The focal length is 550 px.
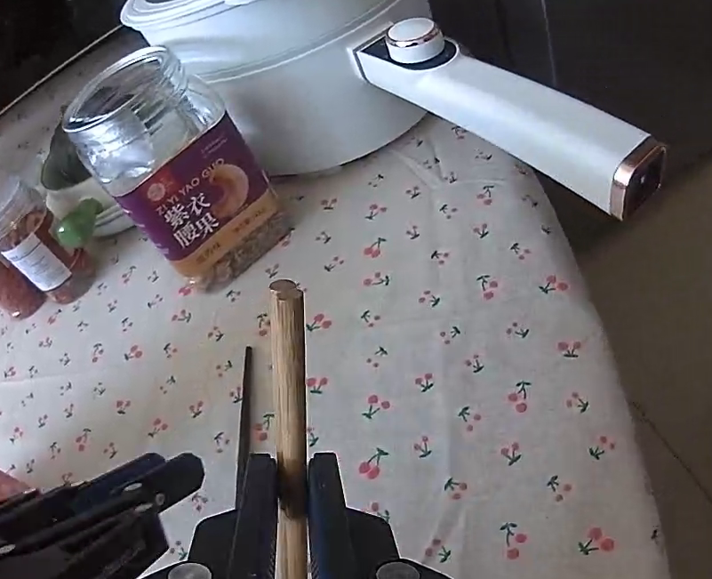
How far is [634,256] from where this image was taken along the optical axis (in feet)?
2.15

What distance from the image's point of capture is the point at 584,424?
257 millimetres

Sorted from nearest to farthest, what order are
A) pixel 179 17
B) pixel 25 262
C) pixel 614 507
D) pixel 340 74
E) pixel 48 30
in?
pixel 614 507 < pixel 179 17 < pixel 340 74 < pixel 25 262 < pixel 48 30

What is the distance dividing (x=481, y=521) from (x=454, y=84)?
23.1 cm

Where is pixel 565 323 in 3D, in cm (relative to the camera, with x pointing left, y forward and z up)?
(-12.1, 29.8, -1.8)

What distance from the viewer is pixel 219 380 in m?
0.35

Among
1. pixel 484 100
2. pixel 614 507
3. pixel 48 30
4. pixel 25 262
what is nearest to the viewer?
pixel 614 507

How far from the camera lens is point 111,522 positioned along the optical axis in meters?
0.16

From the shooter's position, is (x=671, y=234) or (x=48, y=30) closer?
(x=48, y=30)

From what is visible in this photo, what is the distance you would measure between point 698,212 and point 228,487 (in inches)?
27.82

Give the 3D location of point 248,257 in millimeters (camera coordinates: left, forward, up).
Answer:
(79, 400, 24)

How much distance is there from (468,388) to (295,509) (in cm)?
19.5

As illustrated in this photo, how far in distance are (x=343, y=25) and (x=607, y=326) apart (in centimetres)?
47.1

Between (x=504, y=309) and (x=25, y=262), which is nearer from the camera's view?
(x=504, y=309)

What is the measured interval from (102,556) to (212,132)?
26.5 cm

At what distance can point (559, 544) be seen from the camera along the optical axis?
22.4 centimetres

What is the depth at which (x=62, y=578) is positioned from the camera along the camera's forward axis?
0.12 m

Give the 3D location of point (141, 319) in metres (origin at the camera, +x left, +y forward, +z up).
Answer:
(0.168, 0.409, -0.023)

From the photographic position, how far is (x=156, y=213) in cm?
33.5

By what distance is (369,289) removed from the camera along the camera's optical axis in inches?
14.11

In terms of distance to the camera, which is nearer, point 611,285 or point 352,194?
point 352,194

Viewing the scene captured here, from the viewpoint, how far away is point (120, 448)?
1.117ft

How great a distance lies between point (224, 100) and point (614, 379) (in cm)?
31.0
